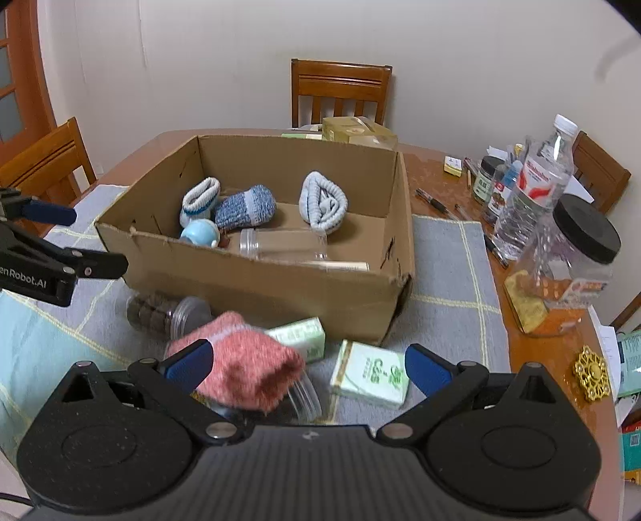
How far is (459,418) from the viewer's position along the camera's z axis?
5.7 cm

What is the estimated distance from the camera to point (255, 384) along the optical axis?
156 mm

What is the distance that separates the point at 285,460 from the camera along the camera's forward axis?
48 millimetres

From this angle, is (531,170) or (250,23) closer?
(531,170)

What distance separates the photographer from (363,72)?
0.923 metres

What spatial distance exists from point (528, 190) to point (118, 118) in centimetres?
184.9

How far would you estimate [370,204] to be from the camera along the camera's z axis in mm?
402

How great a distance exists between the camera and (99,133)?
1.351 metres

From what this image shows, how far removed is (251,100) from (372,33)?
595mm

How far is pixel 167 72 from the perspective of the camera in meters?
1.063

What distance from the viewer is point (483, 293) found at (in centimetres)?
32.1

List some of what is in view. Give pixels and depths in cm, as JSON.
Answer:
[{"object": "pink sock roll", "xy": [244, 369], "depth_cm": 16.3}, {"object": "cardboard box", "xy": [255, 281], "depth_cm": 22.5}, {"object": "desk", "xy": [452, 188], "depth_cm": 50.3}]

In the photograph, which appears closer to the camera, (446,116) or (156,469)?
(156,469)

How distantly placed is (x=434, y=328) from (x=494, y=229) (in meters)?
0.214

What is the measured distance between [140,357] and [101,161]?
6.313 feet

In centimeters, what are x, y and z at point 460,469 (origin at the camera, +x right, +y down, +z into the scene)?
(2.7, 3.6, 4.1)

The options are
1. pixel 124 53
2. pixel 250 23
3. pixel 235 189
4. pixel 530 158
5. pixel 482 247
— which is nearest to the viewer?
pixel 530 158

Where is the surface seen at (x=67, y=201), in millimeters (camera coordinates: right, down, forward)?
(-742, -225, 667)
